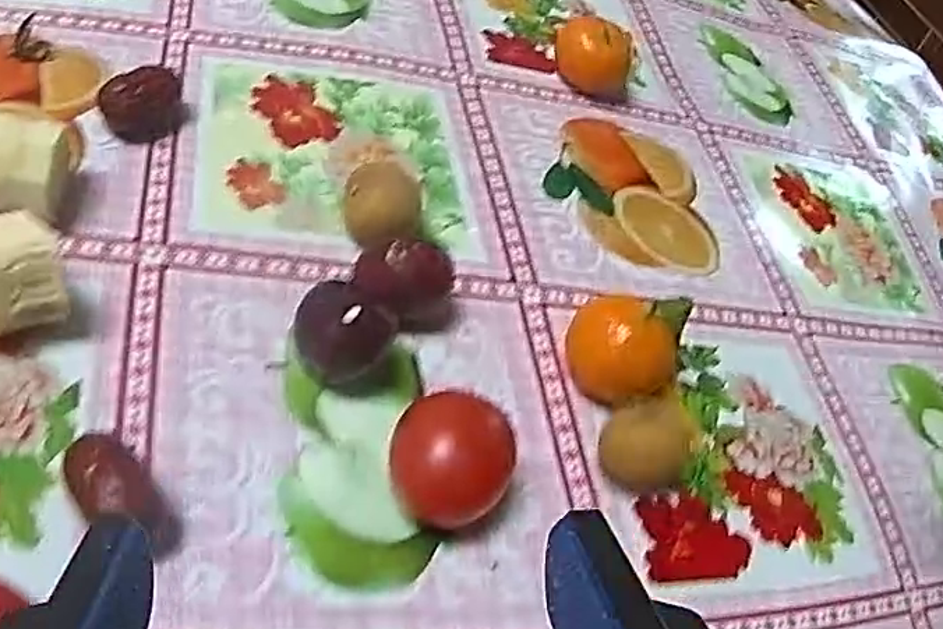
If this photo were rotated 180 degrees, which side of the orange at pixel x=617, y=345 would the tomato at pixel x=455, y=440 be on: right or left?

right

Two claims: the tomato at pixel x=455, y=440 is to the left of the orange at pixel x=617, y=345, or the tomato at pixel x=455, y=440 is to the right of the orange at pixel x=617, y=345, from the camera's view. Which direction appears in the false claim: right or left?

right

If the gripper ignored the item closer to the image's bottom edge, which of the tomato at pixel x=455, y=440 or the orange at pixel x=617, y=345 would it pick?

the orange

